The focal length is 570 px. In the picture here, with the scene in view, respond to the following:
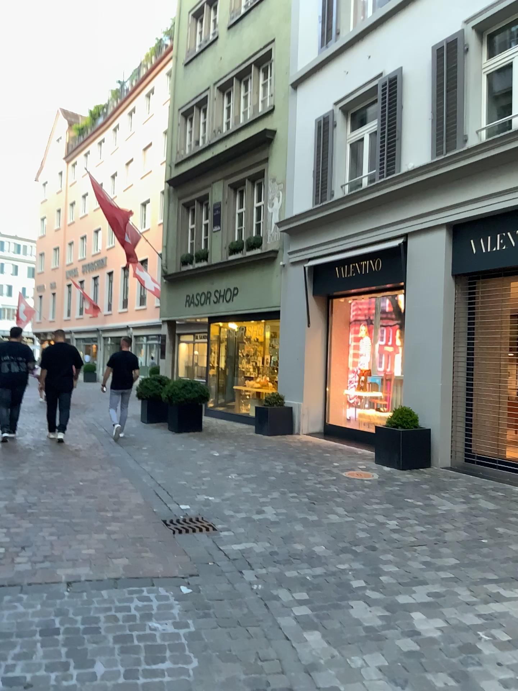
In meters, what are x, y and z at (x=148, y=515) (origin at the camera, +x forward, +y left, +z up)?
(4.71, 0.90, -1.46)

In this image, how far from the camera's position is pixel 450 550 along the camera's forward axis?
4078 mm

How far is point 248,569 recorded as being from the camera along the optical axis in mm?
3635

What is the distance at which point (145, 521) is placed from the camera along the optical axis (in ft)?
14.9

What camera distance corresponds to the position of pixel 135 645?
2.59 meters

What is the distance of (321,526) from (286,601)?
1430 millimetres

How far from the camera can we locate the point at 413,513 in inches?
195

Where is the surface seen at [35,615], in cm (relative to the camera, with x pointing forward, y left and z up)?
(281, 109, -136)

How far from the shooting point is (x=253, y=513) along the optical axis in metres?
4.88

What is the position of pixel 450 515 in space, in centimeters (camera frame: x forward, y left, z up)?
(490, -165, -152)

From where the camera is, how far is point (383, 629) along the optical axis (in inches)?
114

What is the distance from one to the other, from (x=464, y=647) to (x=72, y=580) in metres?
2.12

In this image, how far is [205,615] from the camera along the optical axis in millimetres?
2947

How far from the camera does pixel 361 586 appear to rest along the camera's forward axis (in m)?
3.42
